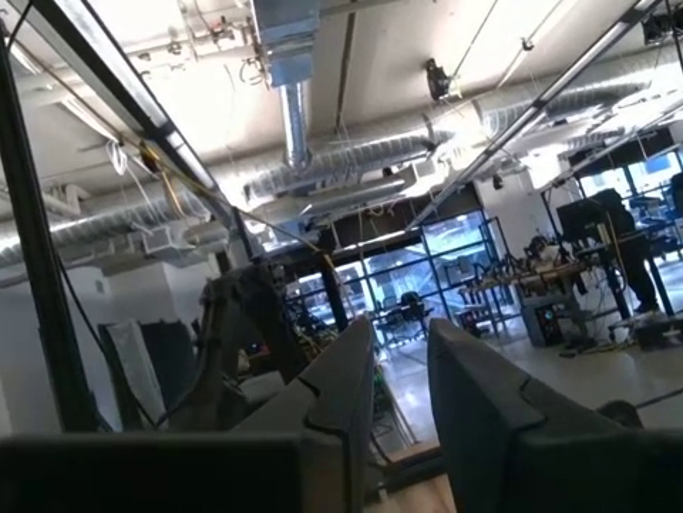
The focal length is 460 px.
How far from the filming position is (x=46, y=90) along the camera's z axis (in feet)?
8.026

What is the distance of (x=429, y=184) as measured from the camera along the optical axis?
5469mm

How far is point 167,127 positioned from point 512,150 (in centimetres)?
416.4

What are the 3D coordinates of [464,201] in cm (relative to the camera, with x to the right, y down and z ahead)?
(148.8, -65.9, 551.8)

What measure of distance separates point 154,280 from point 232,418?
5106mm

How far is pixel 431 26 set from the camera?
337.5 centimetres

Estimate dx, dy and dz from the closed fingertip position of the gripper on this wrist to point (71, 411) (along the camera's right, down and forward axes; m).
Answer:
(-0.424, 0.216, 0.604)

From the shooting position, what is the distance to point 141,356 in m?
5.322

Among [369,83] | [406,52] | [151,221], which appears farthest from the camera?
[151,221]

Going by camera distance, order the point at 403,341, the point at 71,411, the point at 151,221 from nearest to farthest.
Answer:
the point at 71,411, the point at 151,221, the point at 403,341

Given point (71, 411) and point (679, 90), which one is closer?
point (71, 411)

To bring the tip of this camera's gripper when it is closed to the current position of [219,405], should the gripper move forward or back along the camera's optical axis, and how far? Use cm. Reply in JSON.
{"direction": "forward", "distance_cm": 38.1}

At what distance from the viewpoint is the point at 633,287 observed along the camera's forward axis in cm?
436.4

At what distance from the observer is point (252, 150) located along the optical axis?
4.353m

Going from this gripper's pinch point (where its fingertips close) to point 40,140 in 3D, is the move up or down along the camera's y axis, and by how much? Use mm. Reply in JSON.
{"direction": "up", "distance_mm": 827}

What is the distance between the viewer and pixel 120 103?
1.936 metres

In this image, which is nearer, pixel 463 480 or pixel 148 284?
pixel 463 480

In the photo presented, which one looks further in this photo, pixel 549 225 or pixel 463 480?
pixel 549 225

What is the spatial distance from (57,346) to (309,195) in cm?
454.2

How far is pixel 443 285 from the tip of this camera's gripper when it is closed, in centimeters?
535.2

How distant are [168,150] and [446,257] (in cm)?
366.2

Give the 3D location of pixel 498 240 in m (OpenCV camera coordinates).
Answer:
(1.852, -0.192, 5.360)

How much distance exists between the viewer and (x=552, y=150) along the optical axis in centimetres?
534.2

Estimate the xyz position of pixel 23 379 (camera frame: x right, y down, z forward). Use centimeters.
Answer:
(-323.0, 125.4, 477.9)

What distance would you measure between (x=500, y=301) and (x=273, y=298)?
197.07 inches

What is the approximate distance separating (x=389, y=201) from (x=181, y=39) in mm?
3249

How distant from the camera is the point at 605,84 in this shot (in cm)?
452.8
